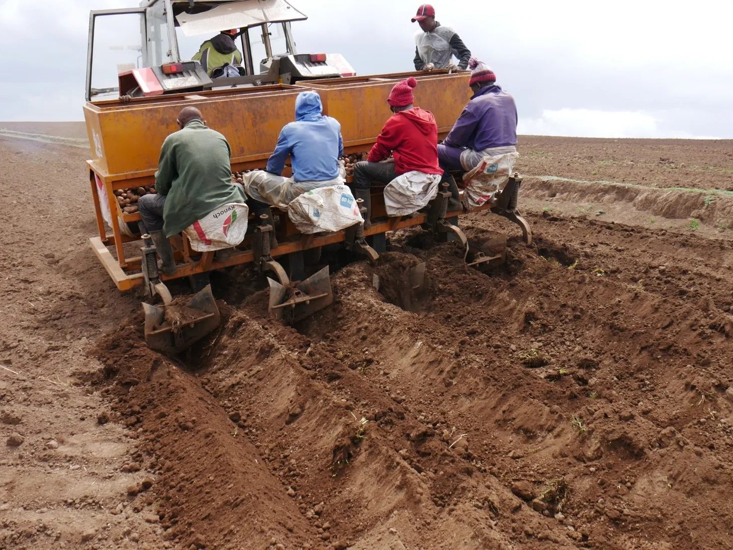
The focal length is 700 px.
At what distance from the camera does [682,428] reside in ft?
13.5

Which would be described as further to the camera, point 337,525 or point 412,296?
point 412,296

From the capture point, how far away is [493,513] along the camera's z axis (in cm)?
336

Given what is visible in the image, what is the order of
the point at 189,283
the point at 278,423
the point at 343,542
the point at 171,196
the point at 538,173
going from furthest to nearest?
the point at 538,173
the point at 189,283
the point at 171,196
the point at 278,423
the point at 343,542

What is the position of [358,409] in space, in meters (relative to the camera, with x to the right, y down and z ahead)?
(-0.05, 0.81, 4.19)

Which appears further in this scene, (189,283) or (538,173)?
(538,173)

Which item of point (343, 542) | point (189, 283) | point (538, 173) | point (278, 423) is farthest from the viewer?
point (538, 173)

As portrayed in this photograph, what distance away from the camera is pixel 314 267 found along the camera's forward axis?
6586mm

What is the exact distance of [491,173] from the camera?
6.59m

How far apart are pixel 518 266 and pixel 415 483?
3512 millimetres

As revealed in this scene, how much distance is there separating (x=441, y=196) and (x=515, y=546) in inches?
159

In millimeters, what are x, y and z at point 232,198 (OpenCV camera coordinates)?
(-1032, -588, 5356)

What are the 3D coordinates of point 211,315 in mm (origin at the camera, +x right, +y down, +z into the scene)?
(-1171, 303, 5266)

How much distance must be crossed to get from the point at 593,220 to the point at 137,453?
6.44 m

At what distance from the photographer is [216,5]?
7825 millimetres

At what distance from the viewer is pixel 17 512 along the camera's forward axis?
3.46m

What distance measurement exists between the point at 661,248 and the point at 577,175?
373 centimetres

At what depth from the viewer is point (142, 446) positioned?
409 cm

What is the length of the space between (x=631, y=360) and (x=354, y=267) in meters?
2.37

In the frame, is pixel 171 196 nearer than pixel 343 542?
No

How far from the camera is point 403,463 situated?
11.9 ft

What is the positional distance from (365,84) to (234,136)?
1.49 meters

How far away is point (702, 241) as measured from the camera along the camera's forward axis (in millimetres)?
7667
